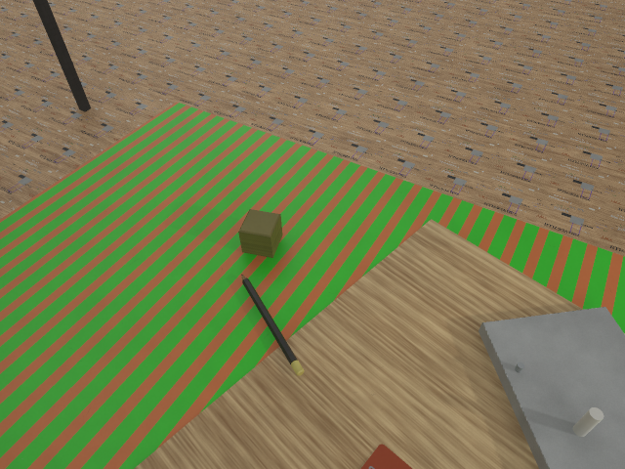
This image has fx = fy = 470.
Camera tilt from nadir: 44°
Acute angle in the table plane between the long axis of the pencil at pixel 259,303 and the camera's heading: 29°
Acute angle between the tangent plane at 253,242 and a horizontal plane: 90°
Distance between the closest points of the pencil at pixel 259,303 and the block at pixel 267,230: 0.029m
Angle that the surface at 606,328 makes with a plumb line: 90°
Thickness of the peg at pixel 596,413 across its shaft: 0.009m
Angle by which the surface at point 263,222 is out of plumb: 90°
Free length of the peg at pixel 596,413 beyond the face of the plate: 0.029m
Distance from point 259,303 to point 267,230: 0.073m
